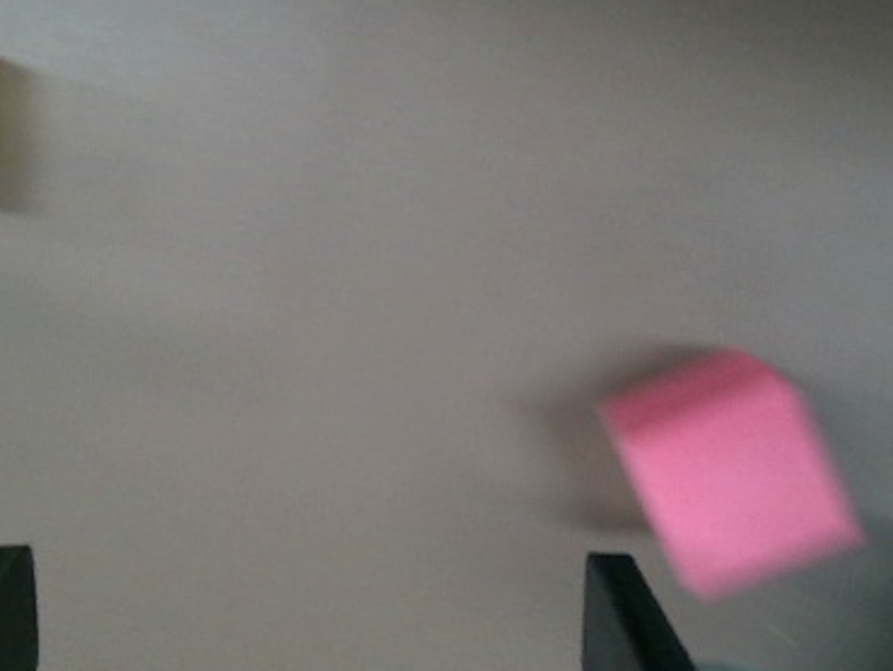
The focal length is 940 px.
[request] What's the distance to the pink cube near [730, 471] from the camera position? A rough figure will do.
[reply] Depth: 32cm.
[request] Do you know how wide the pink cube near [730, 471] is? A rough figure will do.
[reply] Maybe 7cm.
